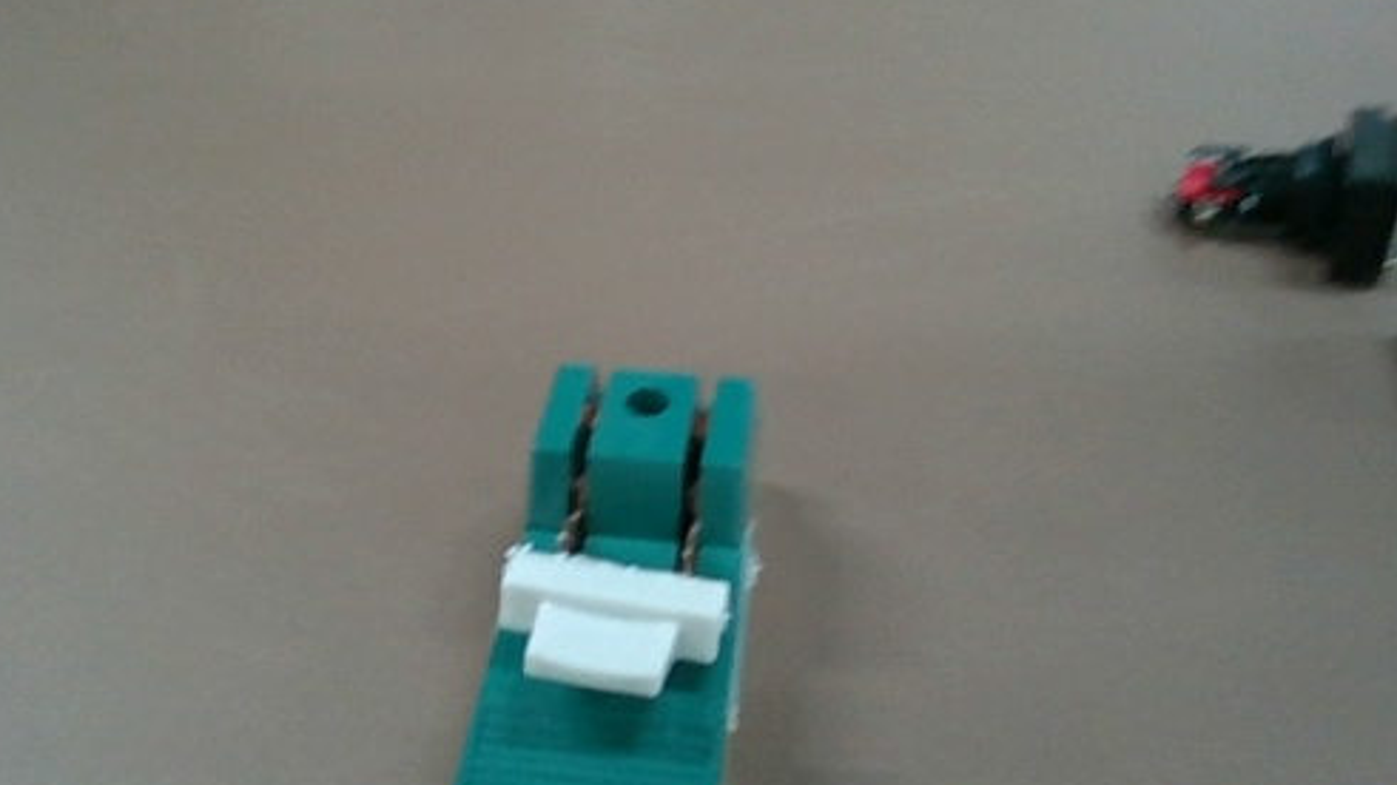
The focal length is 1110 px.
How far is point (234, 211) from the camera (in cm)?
36.8
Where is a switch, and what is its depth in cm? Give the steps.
Location: (601, 712)
Edge pixels: (495, 643), (740, 673)
Span in pixels = √((740 − 495)² + (673 − 643)²) = 247 px
Physical span ≈ 4.4 cm
Distance from the camera = focal length × physical span / span in pixels = 1110 × 4.4 / 247 = 19.8 cm
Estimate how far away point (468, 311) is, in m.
0.32
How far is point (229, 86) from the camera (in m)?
0.44
